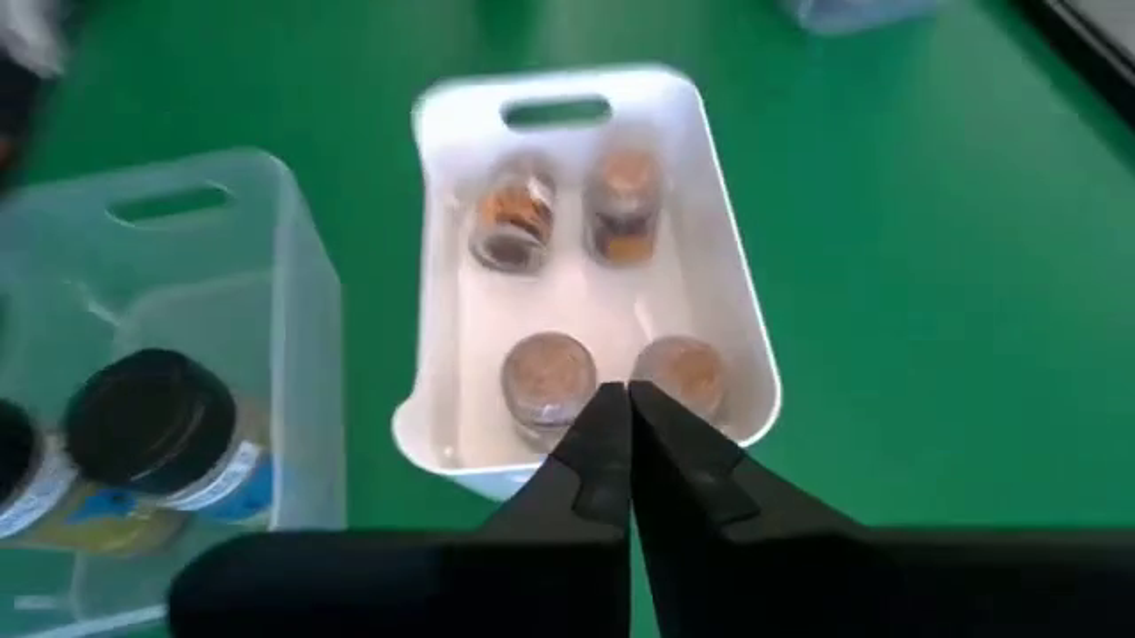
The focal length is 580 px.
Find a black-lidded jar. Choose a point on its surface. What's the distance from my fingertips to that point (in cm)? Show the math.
Where the fingertips would meet: pixel (620, 413), depth ≈ 10.9 cm
Black-lidded jar: pixel (167, 440), depth ≈ 17.2 cm
Ahead = object depth − fingertip depth = 17.2 − 10.9 = 6.3 cm
Right of the fingertips ≈ -13.1 cm
Down from the fingertips ≈ 1.9 cm
Total distance = √(ahead² + right² + down²) = √(6.3² + (-13.1)² + 1.9²) = 14.7 cm
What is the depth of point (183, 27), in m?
0.429
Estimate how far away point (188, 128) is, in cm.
38.0
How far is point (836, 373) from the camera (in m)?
0.291
